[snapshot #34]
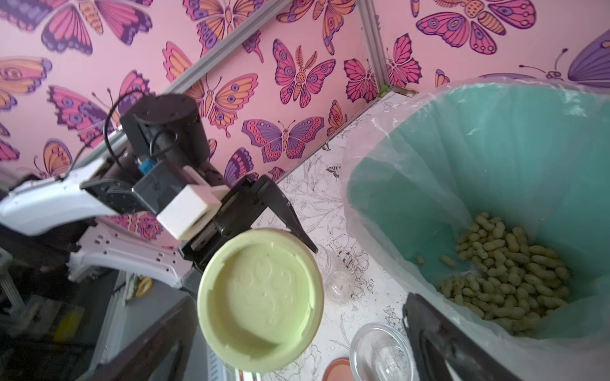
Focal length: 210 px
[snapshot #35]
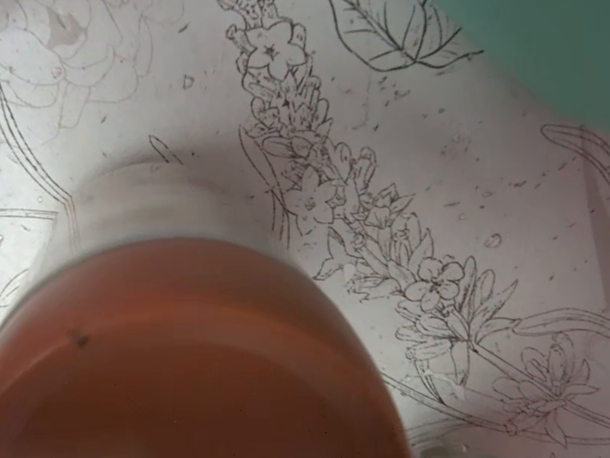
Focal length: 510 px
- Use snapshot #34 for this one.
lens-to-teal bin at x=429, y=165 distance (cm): 29
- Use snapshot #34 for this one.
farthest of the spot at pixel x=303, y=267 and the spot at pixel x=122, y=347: spot at pixel x=122, y=347
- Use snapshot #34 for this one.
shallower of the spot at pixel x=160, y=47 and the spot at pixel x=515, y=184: spot at pixel x=515, y=184
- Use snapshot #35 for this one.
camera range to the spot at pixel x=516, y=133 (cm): 22
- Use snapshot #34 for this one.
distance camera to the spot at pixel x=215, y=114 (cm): 65
